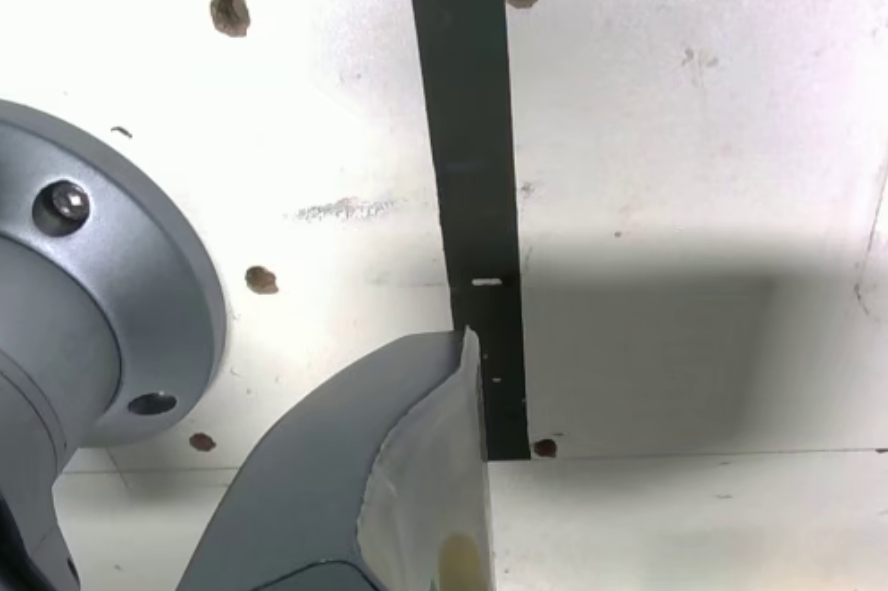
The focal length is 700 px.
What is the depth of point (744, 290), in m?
0.192
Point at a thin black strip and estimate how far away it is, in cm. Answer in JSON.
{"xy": [461, 16], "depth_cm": 15.1}
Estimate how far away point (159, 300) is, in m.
0.182
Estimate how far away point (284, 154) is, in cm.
17.1
